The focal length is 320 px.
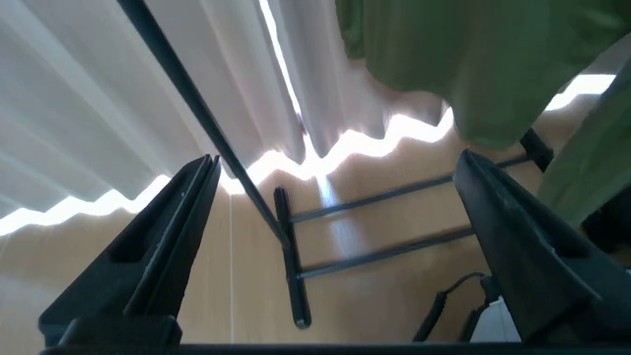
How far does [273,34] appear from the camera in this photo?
0.650 m

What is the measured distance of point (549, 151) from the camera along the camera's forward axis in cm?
87.8

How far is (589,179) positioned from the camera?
1.246 ft

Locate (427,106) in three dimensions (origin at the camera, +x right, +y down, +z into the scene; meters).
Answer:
(0.335, -0.204, 0.928)

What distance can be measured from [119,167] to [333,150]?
654mm

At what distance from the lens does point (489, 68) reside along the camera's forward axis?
1.285 feet

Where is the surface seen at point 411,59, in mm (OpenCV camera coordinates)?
(151, -178, 483)

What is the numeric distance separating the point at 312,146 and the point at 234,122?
0.240m

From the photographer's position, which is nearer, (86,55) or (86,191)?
(86,55)

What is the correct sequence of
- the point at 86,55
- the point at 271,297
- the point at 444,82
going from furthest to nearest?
the point at 271,297, the point at 86,55, the point at 444,82

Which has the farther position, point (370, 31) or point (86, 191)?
point (86, 191)

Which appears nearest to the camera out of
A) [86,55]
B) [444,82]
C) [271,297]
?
[444,82]

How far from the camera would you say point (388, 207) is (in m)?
0.910

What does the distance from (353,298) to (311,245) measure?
7.29 inches

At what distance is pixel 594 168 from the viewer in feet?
1.202

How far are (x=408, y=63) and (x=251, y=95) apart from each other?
1.399ft

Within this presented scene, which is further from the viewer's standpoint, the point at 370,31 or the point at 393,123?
the point at 393,123

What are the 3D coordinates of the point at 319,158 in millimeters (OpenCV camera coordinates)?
(25, -60, 1016)

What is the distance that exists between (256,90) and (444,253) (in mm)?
621

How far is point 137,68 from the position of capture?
69.3cm

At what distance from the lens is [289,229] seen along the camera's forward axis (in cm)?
92.3

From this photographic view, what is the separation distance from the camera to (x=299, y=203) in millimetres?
980

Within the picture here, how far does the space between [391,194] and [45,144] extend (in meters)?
0.944
